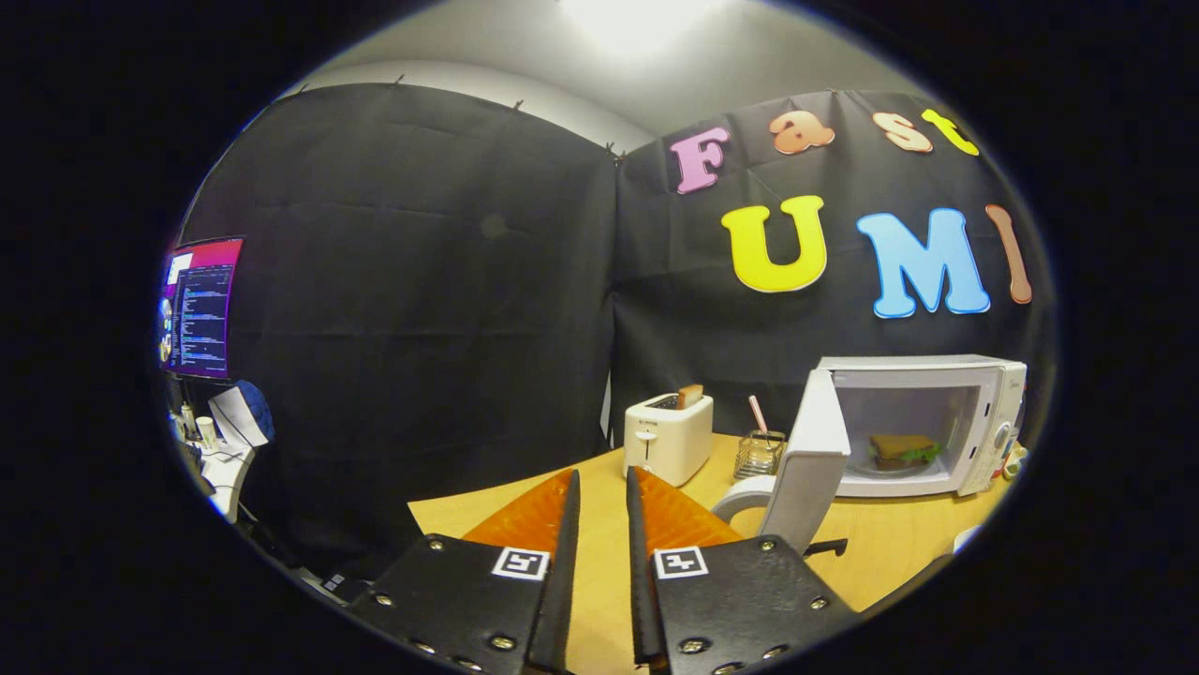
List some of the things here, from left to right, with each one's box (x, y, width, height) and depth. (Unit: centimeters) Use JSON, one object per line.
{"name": "white toaster", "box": [622, 394, 91, 93], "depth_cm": 46.8}
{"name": "pink letter F", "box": [670, 127, 60, 67], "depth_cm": 89.8}
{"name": "yellow letter U", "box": [721, 195, 106, 97], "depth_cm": 74.3}

